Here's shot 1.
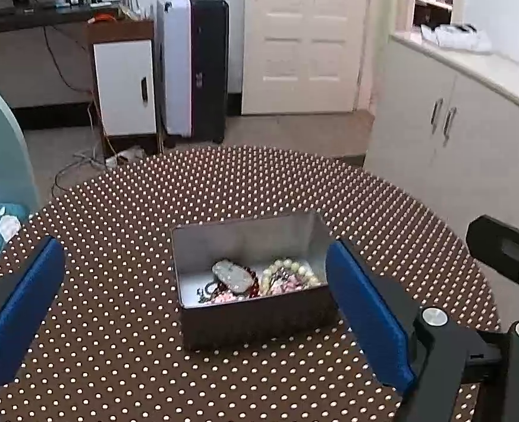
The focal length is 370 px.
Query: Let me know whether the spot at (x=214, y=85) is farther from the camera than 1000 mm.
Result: Yes
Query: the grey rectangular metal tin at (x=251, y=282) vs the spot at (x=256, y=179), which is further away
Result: The spot at (x=256, y=179)
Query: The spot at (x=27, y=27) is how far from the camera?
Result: 1273 mm
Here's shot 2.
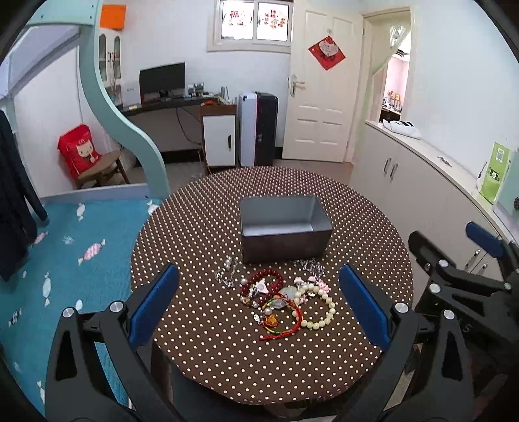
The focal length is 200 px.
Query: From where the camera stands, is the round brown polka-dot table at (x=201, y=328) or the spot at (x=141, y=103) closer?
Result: The round brown polka-dot table at (x=201, y=328)
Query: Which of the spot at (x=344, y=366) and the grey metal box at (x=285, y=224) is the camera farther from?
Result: The grey metal box at (x=285, y=224)
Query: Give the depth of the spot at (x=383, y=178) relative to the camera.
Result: 1065 mm
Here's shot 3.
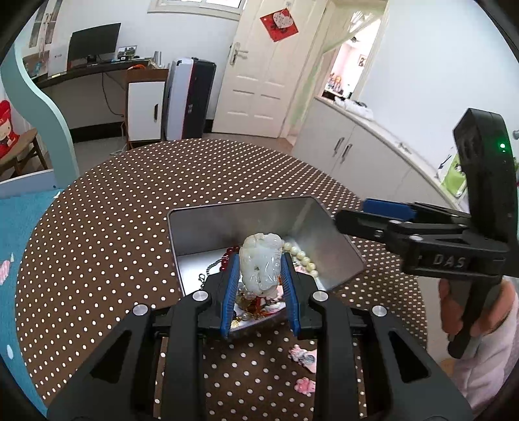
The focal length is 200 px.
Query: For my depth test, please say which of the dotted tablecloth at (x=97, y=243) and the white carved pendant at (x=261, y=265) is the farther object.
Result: The dotted tablecloth
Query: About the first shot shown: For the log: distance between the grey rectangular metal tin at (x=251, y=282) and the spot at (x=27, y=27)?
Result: 1657 mm
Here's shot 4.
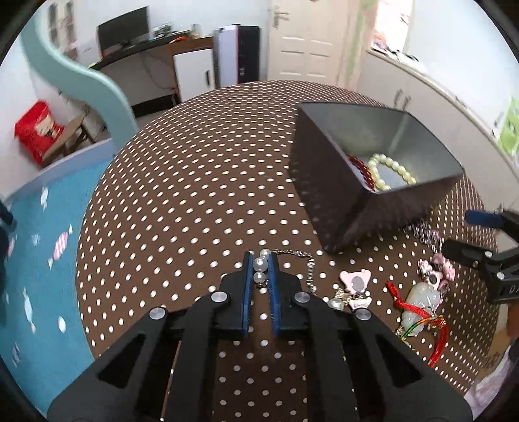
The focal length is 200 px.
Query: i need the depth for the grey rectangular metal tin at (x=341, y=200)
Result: 104 mm
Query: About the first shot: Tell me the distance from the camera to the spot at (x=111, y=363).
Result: 277 mm
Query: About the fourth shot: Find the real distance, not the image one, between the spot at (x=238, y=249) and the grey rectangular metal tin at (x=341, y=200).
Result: 74 mm
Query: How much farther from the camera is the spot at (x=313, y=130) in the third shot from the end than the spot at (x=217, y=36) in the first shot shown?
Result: 505 mm
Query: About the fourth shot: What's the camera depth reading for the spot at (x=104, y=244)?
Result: 129 mm
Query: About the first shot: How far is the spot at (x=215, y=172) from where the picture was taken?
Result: 522 mm
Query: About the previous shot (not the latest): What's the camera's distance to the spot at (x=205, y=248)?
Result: 186 mm
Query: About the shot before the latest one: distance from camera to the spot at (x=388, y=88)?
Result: 1037 mm
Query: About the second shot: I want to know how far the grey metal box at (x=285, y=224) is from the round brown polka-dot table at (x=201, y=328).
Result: 248 mm
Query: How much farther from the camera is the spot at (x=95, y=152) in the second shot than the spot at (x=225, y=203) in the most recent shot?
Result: 1120 mm
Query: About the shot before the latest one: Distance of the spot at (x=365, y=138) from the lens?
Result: 856 mm
